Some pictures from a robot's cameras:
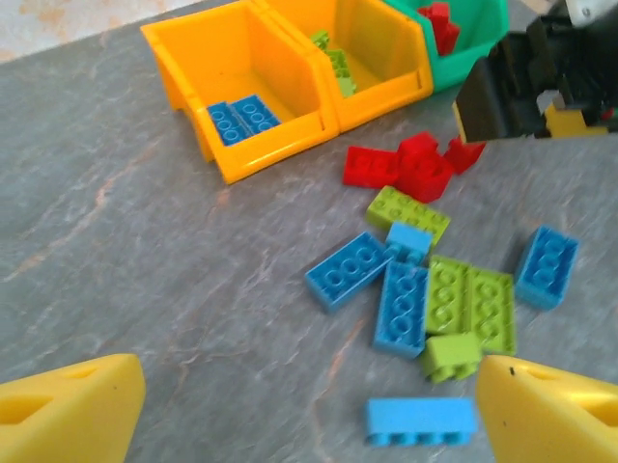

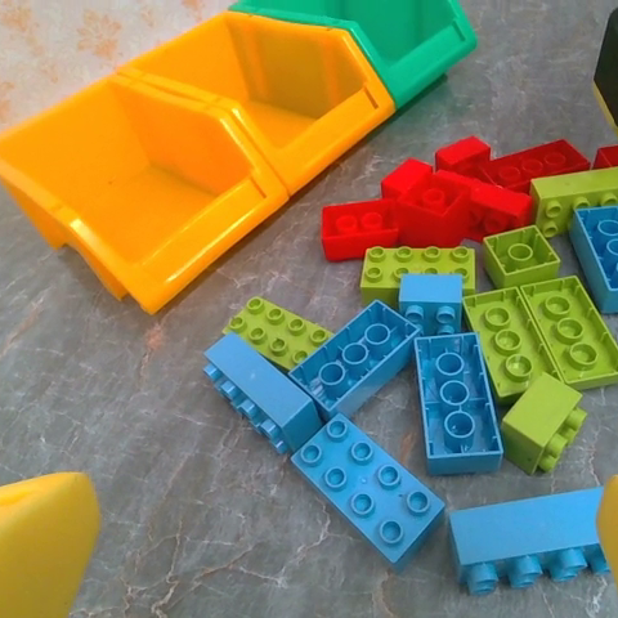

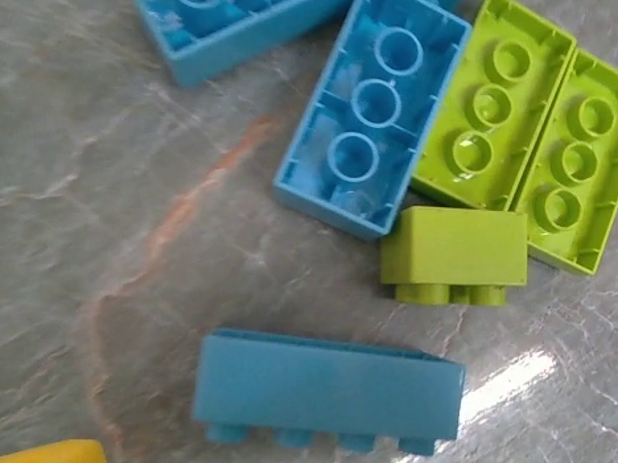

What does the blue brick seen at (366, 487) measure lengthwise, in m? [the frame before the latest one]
0.064 meters
